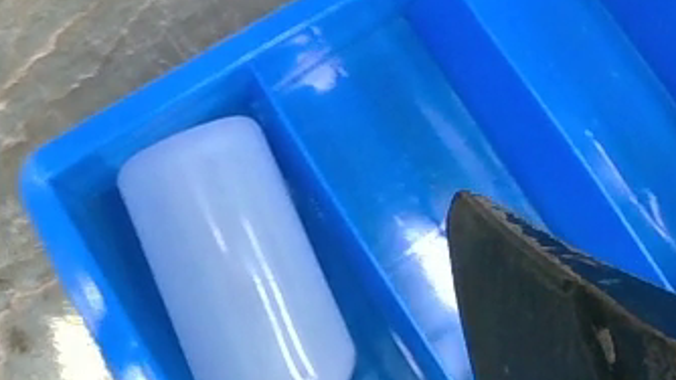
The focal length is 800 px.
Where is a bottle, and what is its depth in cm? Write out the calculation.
Pixel: (249, 306)
Endpoints: (186, 361), (335, 302)
Size in the image = sqrt((335 - 186)**2 + (361 - 302)**2) = 160 px
Actual size ~ 5.7 cm
Depth = focal length * actual size / size in the image = 800 * 5.7 / 160 = 28.5 cm
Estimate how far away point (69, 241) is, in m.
0.25
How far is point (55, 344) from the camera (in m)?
0.33
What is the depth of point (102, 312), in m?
0.25
